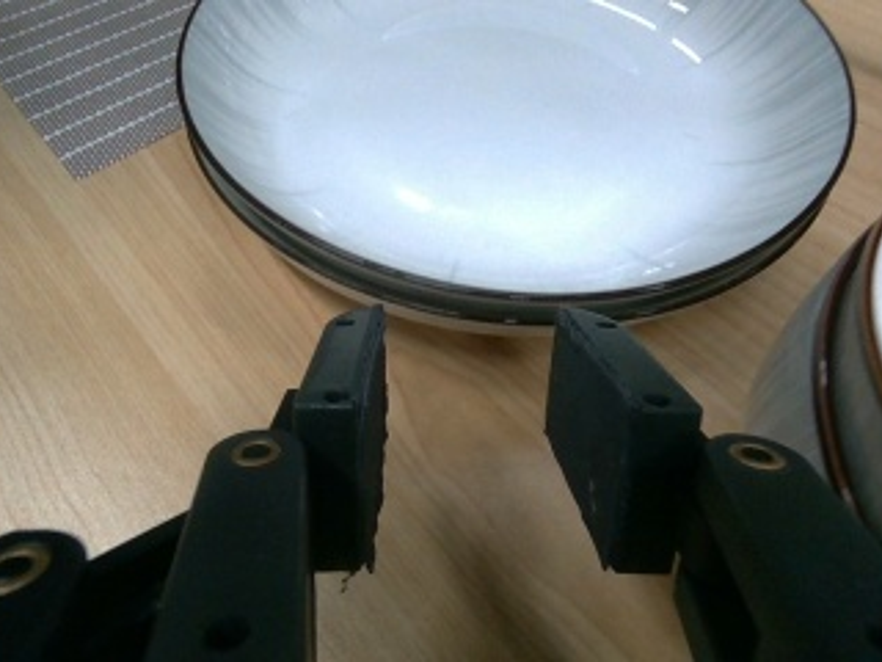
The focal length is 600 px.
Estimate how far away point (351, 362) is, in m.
0.083
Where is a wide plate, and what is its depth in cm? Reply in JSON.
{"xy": [516, 136], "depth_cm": 18.7}
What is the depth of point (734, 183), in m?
0.161
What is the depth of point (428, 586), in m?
0.126
